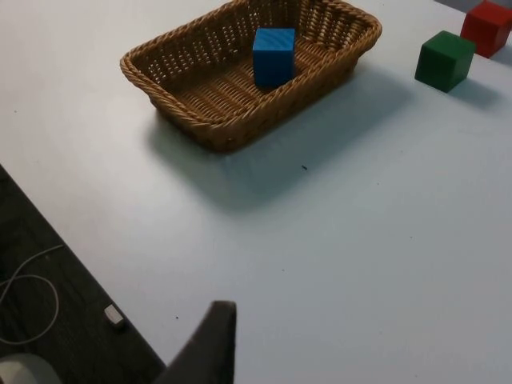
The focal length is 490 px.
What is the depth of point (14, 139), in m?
0.595
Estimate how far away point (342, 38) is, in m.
0.665
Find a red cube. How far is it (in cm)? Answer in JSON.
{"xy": [488, 26], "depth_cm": 65.3}
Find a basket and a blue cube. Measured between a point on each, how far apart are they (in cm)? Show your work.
Basket: at (192, 116), depth ~ 51.4 cm
Blue cube: at (274, 56), depth ~ 59.7 cm
Offset in the image plane ~ 12.5 cm
Depth offset = 59.7 - 51.4 = 8.3 cm
Straight-line distance = sqrt(offset in the image plane**2 + depth offset**2) = sqrt(12.5**2 + 8.3**2) = 15.0 cm
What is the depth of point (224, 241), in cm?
48.2
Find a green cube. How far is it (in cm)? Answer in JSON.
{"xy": [446, 60], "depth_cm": 60.2}
